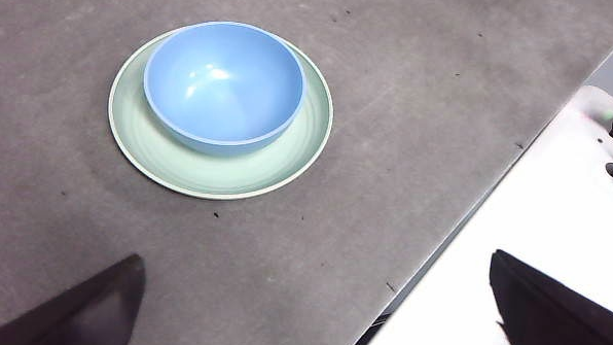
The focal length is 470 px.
Can you say whether moving the gripper left would take it toward the blue bowl located at column 223, row 82? (Y/N) Answer: Y
The green plate located at column 193, row 173 doesn't move. Which direction in the frame, up or down, does the blue bowl located at column 223, row 82 have to travel to reach it? Answer: down
Holding the camera still, in which sideways direction must the green plate located at column 193, row 173 be moved to be centred in the image? Answer: right
Would the fingertips stop short of being level with the blue bowl located at column 223, row 82 if the gripper moved 0.5 m the way it points? (Y/N) Answer: N
